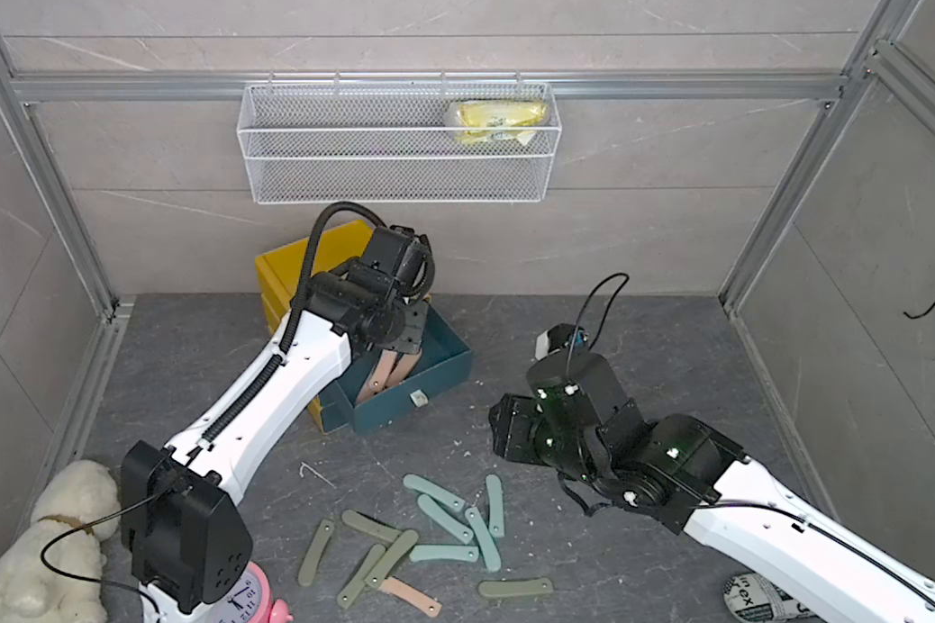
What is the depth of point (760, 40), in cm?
90.7
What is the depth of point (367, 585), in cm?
87.9
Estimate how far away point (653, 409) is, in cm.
108.0
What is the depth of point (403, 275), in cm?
67.8
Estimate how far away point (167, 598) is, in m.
0.552
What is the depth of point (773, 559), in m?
0.469
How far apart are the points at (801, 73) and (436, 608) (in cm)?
90.2
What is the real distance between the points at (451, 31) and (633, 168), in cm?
38.0
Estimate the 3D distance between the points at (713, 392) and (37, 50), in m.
1.155
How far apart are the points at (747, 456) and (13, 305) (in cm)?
98.0
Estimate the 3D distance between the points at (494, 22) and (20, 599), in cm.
92.4
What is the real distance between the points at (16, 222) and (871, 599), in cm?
110.5
